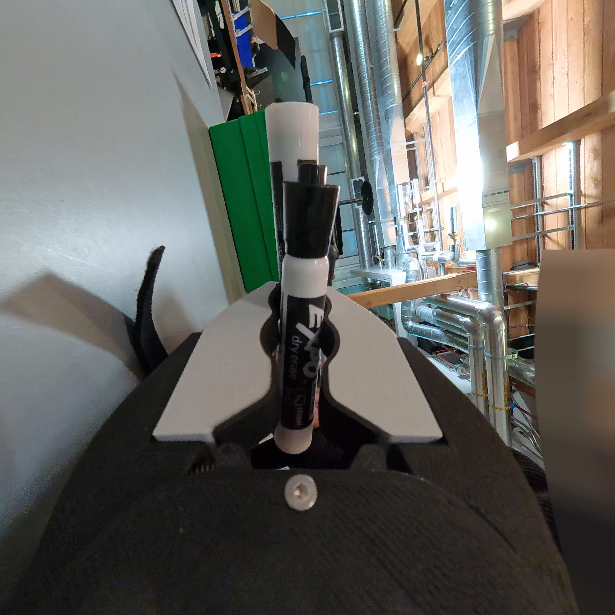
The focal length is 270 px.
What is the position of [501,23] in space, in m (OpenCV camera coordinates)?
(1.556, -2.286, 2.199)

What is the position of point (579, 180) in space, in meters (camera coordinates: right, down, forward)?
(2.391, -1.124, 2.421)

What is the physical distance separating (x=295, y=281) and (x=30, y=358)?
0.084m

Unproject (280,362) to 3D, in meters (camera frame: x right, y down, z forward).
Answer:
(-0.011, 0.022, 0.112)

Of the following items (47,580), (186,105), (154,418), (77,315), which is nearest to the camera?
(47,580)

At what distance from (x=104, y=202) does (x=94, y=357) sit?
0.076 m

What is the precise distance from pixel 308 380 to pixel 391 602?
7.5 cm

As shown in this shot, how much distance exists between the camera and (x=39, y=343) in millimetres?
85

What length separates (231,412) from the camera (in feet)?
0.223

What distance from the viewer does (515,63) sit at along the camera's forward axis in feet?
9.174

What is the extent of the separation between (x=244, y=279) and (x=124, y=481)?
0.431 metres

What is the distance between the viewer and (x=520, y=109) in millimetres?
2863

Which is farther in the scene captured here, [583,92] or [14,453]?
[583,92]

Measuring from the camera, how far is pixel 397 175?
465.0 cm

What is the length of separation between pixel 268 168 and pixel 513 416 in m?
3.724

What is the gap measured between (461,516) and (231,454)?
4.5cm

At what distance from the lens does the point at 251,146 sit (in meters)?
0.429

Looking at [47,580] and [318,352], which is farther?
[318,352]

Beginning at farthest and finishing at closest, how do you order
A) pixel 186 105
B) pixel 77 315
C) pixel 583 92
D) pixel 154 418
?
pixel 583 92
pixel 186 105
pixel 77 315
pixel 154 418

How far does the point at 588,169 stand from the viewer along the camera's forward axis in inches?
93.12

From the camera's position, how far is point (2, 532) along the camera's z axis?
0.218 ft

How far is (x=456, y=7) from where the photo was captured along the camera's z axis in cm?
232.9

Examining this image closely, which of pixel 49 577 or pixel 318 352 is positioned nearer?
pixel 49 577
